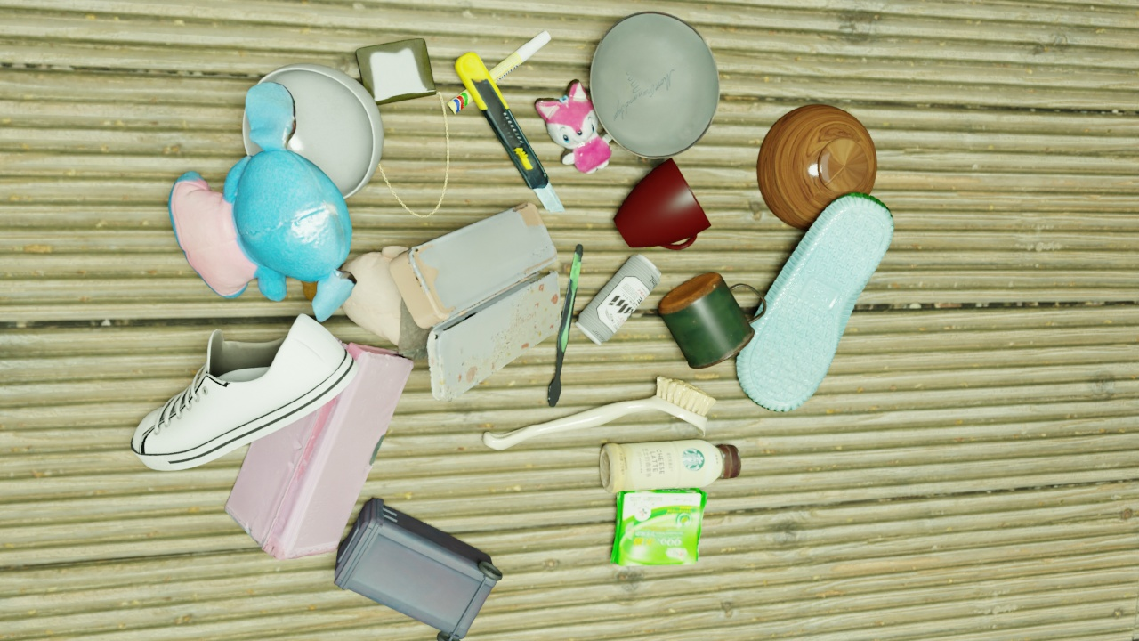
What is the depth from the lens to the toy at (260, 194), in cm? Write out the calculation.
Edge pixels: (247, 91), (350, 293)
Actual span across the view: about 21.4 cm
Span in pixels = sqrt((350 - 247)^2 + (293 - 91)^2) = 227 px
Focal length: about 820 px
Distance = focal length * actual span / span in pixels = 820 * 21.4 / 227 = 77.3 cm
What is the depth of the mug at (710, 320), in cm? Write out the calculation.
Edge pixels: (675, 341), (759, 292)
Actual span across the view: about 11.0 cm
Span in pixels = sqrt((759 - 675)^2 + (341 - 292)^2) = 97 px
Distance = focal length * actual span / span in pixels = 820 * 11.0 / 97 = 93.0 cm
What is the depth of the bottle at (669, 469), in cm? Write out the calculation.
Edge pixels: (598, 468), (741, 461)
Actual span across the view: about 16.7 cm
Span in pixels = sqrt((741 - 598)^2 + (468 - 461)^2) = 143 px
Distance = focal length * actual span / span in pixels = 820 * 16.7 / 143 = 95.8 cm
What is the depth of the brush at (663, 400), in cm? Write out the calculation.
Edge pixels: (484, 433), (709, 412)
Actual span across the view: about 25.8 cm
Span in pixels = sqrt((709 - 484)^2 + (433 - 412)^2) = 226 px
Distance = focal length * actual span / span in pixels = 820 * 25.8 / 226 = 93.6 cm
